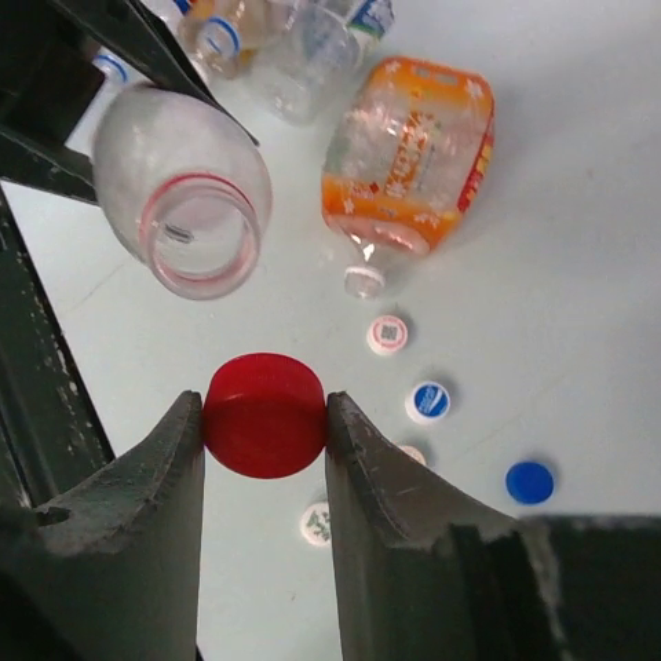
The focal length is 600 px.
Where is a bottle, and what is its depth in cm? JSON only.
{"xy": [181, 172], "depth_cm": 16.0}
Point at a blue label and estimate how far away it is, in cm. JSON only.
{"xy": [433, 400], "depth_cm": 42.9}
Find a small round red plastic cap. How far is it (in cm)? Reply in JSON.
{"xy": [266, 430], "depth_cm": 13.5}
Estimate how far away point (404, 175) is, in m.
0.461
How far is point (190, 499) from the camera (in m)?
0.115
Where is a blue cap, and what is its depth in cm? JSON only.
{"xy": [529, 481], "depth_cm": 41.8}
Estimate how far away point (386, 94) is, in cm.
45.3
